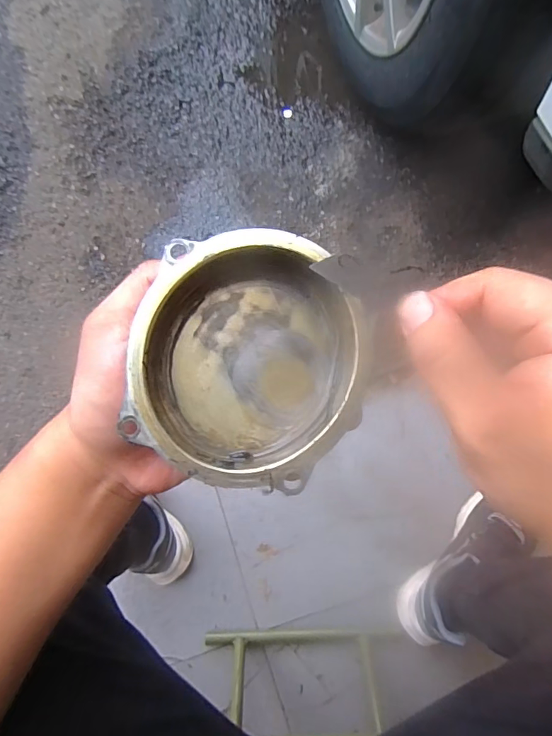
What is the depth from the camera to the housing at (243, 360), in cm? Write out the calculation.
Opposite edges: (242, 229), (242, 488)
True size across the view ≈ 11.6 cm
Size in the image = 488 − 229 = 259 px
Focal length ≈ 450 px
Depth = focal length × true size / size in the image = 450 × 11.6 / 259 = 20.2 cm
